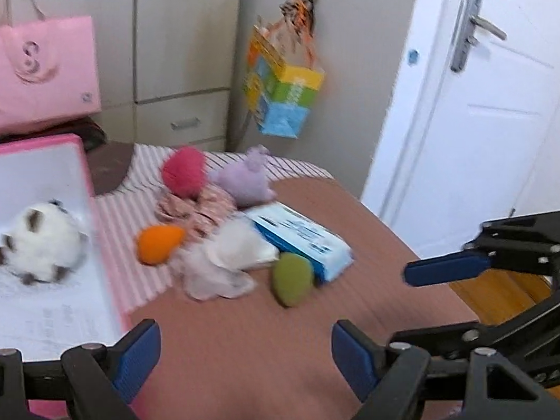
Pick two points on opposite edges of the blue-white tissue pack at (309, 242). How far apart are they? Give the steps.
Physical span: about 12.5 cm
Endpoints: (261, 205), (344, 270)
Apparent span = sqrt((344 - 261)^2 + (270 - 205)^2) = 105 px
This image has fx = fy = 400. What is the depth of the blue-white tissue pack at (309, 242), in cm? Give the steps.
Distance = focal length * physical span / apparent span = 400 * 12.5 / 105 = 47.6 cm
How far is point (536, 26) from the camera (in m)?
0.763
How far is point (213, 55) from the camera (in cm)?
118.5
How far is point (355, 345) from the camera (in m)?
0.111
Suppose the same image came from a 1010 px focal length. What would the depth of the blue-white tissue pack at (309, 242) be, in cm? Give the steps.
Distance = focal length * physical span / apparent span = 1010 * 12.5 / 105 = 120.2 cm
